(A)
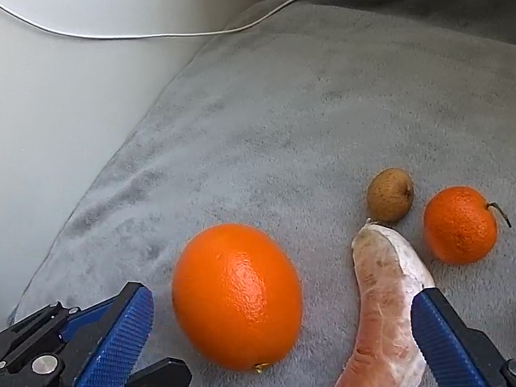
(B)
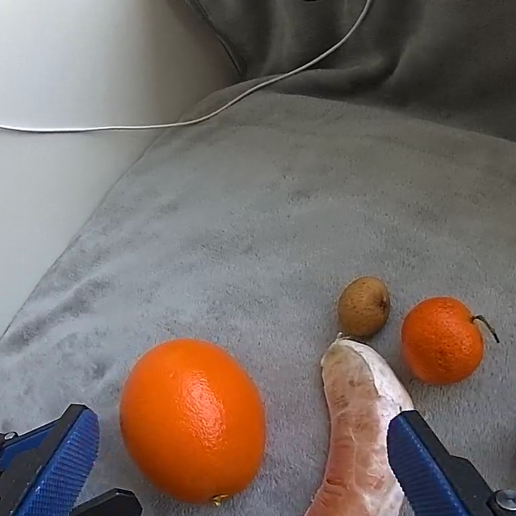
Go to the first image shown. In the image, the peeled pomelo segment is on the right.
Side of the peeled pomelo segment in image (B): right.
